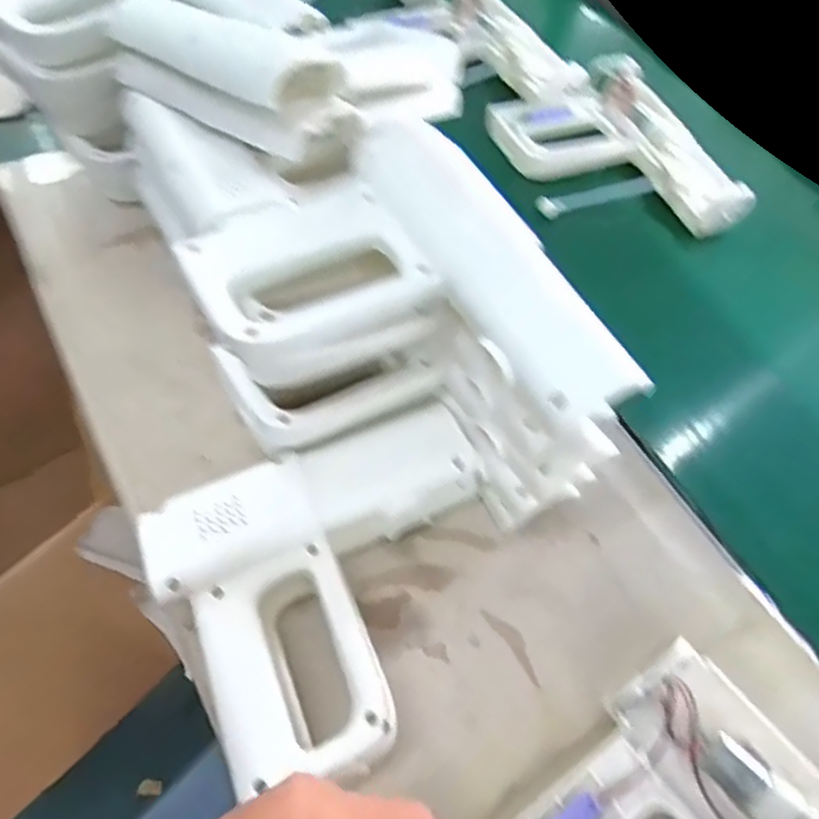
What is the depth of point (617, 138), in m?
0.64
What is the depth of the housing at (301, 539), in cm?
41.1
